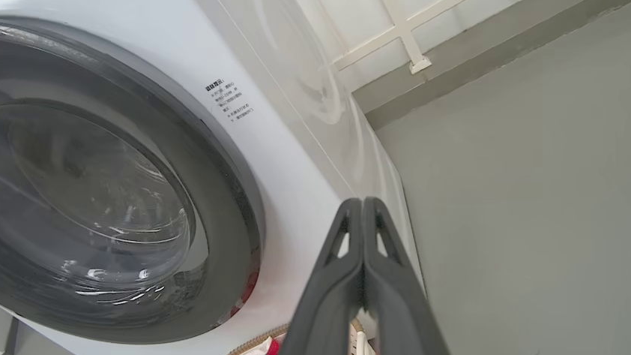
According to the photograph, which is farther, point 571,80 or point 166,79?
point 571,80

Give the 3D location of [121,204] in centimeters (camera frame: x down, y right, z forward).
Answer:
(4.0, -28.1, 55.6)

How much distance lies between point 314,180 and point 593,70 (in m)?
0.846

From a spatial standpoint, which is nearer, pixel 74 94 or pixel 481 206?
pixel 74 94

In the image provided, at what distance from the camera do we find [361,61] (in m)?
1.354

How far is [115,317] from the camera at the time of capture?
23.63 inches

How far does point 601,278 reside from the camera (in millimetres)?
483

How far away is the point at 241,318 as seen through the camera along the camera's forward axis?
60.1 cm

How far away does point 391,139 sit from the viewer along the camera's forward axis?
119.0 cm

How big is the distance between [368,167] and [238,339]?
1.227 ft

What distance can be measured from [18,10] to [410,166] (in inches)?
33.45

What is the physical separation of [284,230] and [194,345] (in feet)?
1.057

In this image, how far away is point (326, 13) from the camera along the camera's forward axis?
1.273 meters

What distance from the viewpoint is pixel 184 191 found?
45.9 cm

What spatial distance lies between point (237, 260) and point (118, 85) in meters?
0.245

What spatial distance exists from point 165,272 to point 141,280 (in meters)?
0.049

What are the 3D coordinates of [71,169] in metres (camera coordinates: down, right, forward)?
(-0.010, -0.333, 0.527)

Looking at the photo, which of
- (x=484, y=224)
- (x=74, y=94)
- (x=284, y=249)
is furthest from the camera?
(x=484, y=224)

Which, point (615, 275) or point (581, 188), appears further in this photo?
point (581, 188)

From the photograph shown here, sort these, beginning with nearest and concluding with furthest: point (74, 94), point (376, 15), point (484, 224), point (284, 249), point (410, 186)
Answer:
1. point (74, 94)
2. point (284, 249)
3. point (484, 224)
4. point (410, 186)
5. point (376, 15)

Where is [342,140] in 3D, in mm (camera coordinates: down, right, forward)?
(-59, 43, 594)

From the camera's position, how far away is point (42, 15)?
37.3cm

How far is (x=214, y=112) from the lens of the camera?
0.412 meters
